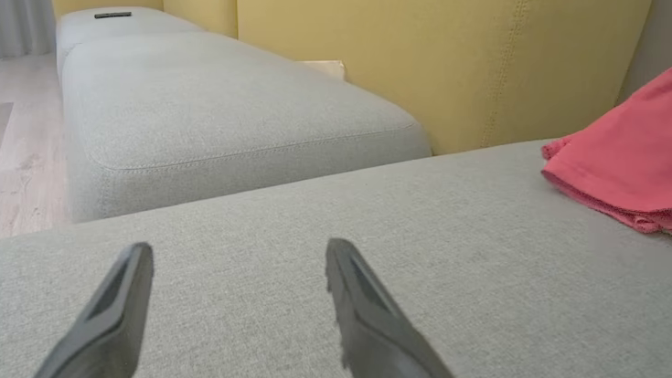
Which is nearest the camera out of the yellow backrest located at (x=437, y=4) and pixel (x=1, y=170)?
The yellow backrest located at (x=437, y=4)
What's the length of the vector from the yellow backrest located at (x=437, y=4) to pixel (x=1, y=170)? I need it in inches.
51.2 inches
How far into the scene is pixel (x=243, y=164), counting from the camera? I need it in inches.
23.7 inches
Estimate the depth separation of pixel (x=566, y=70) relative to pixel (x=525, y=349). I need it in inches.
20.1 inches
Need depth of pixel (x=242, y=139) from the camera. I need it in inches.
24.4 inches
